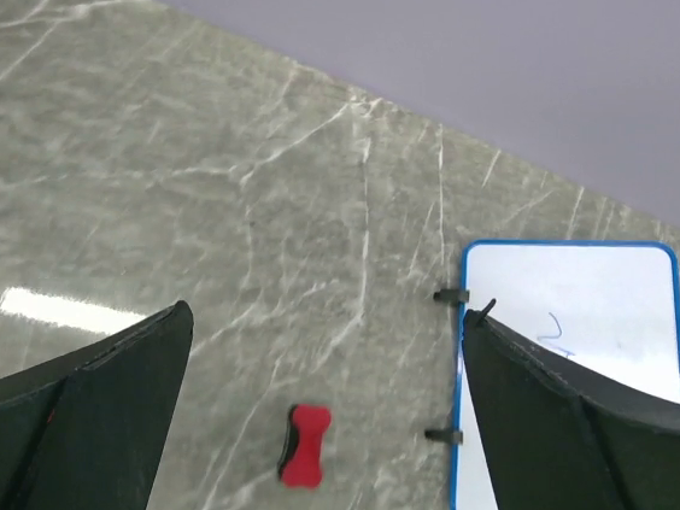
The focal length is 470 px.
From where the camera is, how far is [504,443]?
0.354 ft

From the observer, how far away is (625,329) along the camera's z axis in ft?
1.514

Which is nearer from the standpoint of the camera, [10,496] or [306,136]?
[10,496]

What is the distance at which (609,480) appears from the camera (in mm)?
66

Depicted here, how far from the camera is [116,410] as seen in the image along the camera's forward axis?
4.00 inches

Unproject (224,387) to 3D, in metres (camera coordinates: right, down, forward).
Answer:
(-0.105, 0.121, 0.427)

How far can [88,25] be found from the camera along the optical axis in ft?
1.465

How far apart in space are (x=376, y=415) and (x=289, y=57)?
1.299 feet

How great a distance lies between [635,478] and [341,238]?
1.467 ft

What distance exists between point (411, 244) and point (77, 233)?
33.3cm

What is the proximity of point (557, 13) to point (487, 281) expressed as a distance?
0.264 meters

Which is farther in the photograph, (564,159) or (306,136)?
(564,159)

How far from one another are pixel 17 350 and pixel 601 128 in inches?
24.81

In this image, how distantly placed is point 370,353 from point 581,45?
14.19 inches

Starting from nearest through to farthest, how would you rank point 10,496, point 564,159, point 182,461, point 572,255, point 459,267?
1. point 10,496
2. point 182,461
3. point 572,255
4. point 459,267
5. point 564,159

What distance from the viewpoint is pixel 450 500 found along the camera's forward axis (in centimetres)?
46.7

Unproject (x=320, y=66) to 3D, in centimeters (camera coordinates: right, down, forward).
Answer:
(-2.2, -21.1, 53.2)

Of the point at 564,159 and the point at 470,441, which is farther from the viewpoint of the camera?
the point at 564,159

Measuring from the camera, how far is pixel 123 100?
0.444 meters

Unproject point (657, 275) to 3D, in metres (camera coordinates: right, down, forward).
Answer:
(0.320, 0.021, 0.467)

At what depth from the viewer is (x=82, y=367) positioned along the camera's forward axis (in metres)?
0.093

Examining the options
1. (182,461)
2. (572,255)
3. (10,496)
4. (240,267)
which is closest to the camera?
(10,496)

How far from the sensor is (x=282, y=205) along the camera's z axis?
1.590ft
